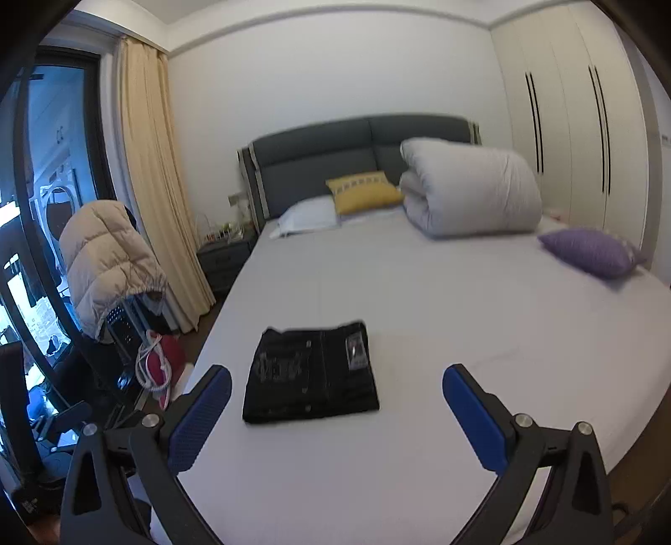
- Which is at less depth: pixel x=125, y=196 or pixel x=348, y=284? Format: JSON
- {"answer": "pixel x=348, y=284"}
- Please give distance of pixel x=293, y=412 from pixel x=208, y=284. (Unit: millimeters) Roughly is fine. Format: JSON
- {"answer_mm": 1827}
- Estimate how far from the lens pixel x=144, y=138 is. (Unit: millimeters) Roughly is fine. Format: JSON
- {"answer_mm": 1141}
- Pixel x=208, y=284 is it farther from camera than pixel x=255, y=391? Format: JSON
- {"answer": true}
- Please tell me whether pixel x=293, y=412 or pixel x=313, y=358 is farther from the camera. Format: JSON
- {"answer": "pixel x=313, y=358"}
